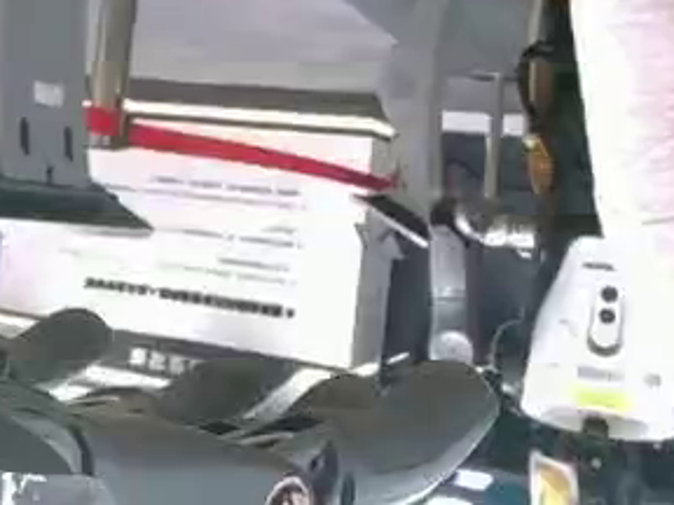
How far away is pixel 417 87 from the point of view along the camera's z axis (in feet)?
11.434

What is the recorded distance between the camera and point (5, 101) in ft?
4.043

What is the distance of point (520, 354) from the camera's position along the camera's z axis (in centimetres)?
208.5

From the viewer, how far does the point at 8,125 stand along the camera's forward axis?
1.239m

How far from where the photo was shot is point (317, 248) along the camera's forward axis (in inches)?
271.23

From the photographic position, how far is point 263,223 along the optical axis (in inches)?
273.62

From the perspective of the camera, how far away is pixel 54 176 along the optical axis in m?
1.321

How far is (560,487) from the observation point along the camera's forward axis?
197.3 cm

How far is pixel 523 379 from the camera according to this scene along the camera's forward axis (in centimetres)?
205.1

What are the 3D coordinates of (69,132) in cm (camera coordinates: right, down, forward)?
(-36.7, -16.5, 134.8)
